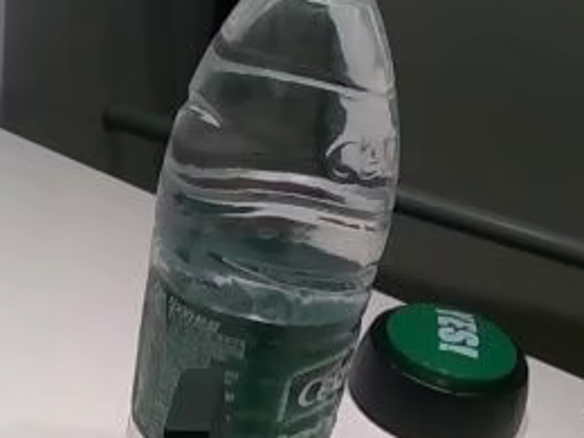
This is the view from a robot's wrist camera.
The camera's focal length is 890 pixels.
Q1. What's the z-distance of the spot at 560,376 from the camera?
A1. Somewhere near 47.1 cm.

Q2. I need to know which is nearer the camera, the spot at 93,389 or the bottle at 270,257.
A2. The closer one is the bottle at 270,257.

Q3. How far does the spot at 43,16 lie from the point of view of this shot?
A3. Around 69.7 cm.

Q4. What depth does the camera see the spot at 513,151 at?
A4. It's 93.8 cm away.

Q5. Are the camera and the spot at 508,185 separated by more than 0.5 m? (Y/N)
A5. Y.

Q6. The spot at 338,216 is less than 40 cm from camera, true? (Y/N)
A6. Y.

